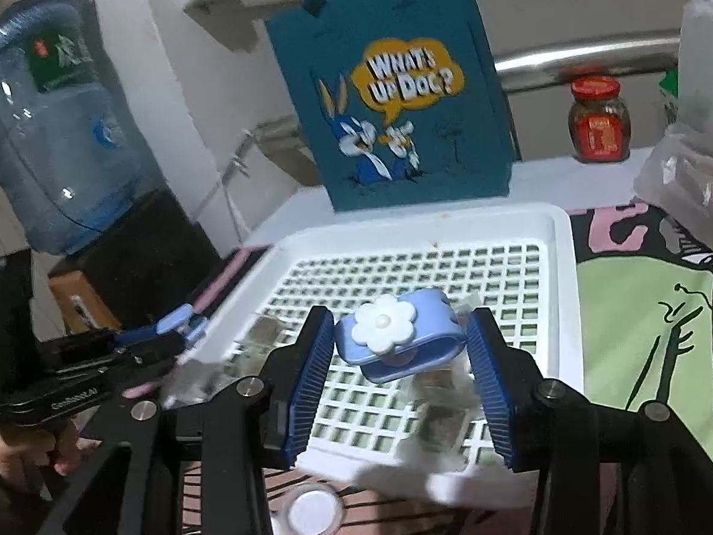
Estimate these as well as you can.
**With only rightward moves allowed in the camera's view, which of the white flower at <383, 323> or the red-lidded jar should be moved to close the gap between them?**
the white flower

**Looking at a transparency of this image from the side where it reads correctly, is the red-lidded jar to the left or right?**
right

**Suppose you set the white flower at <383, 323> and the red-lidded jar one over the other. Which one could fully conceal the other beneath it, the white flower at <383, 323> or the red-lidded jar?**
the red-lidded jar

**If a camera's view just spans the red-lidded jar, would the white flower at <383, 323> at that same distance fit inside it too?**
yes

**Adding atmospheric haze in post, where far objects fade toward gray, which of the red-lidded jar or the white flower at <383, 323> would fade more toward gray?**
the red-lidded jar

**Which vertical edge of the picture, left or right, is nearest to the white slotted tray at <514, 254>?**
right

